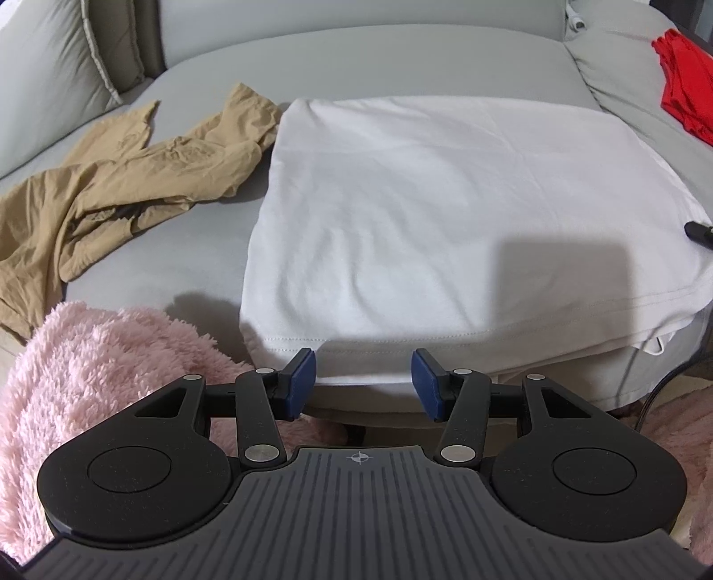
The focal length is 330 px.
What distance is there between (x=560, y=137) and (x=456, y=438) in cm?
30.5

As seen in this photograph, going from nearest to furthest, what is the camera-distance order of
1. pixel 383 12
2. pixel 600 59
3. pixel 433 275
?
pixel 433 275 → pixel 600 59 → pixel 383 12

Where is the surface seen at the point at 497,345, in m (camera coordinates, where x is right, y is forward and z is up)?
(0.073, 0.168, -0.035)

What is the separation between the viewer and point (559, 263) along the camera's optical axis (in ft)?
0.589

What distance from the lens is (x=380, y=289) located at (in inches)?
7.25

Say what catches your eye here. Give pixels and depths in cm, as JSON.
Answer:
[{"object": "white shirt", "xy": [446, 214], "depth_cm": 20.5}, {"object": "grey sofa", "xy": [357, 58], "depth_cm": 38.7}]

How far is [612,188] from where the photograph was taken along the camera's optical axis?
212mm

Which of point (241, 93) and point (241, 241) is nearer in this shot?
point (241, 241)

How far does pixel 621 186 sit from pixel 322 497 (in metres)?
0.303

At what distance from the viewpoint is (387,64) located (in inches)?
14.62

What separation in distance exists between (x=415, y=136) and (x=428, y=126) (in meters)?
0.020

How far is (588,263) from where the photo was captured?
0.583 feet

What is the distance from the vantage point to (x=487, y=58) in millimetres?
371

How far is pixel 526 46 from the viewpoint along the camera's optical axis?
15.60 inches

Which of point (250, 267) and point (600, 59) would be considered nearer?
point (250, 267)

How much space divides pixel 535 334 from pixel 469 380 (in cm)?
9.7

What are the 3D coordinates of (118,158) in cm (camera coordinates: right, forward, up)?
(-31.7, 32.4, 15.8)

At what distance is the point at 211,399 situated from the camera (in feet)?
0.287
